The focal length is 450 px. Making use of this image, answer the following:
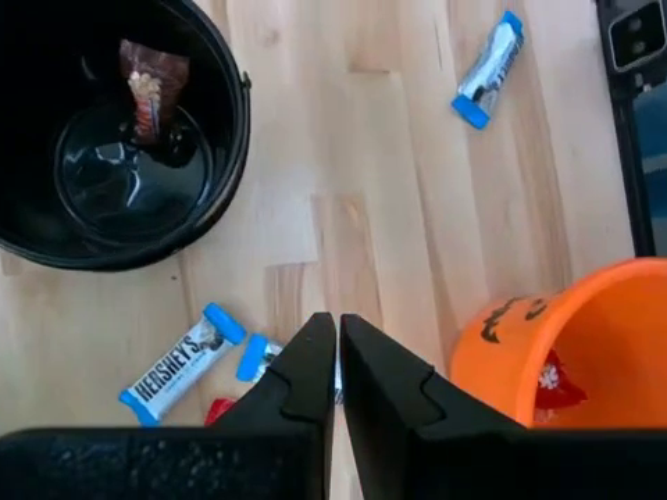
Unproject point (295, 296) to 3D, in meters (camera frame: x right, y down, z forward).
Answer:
(-0.029, 0.035, 0.333)

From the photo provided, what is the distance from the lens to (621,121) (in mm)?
408

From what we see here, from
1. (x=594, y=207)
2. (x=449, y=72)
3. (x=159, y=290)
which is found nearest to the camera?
(x=159, y=290)

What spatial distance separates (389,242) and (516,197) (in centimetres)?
11.6

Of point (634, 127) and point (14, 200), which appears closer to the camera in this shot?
point (14, 200)

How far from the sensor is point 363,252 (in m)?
0.348

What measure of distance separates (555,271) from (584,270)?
0.028 metres

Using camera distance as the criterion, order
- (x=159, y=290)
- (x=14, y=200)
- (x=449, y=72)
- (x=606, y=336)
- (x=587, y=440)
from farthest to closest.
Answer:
(x=449, y=72), (x=606, y=336), (x=159, y=290), (x=14, y=200), (x=587, y=440)

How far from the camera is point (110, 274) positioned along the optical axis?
30.4 cm

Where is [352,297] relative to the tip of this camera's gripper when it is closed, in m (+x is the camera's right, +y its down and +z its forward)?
(0.012, 0.016, 0.234)

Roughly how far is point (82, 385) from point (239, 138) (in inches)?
8.28

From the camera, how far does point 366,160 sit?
0.353m

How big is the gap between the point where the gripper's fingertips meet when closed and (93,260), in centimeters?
14.1

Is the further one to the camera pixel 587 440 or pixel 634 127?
pixel 634 127

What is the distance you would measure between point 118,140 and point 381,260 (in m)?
0.211

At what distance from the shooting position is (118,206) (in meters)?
0.306

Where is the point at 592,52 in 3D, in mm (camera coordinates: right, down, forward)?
(223, -171, 406)

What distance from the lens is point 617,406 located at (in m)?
0.332

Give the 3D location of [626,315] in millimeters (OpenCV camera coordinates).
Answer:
(190, 43, 307)

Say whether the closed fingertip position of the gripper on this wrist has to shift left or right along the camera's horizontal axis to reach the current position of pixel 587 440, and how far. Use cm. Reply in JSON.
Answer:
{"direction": "right", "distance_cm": 1.9}

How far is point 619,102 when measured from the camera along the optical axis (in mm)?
408

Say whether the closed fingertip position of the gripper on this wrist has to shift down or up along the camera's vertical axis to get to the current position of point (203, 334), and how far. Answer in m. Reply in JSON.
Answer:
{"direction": "down", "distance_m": 0.038}

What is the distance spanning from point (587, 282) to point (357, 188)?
0.169 m

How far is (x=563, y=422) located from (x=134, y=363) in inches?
12.63

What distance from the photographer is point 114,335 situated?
0.990 feet

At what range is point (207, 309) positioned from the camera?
31.1 centimetres
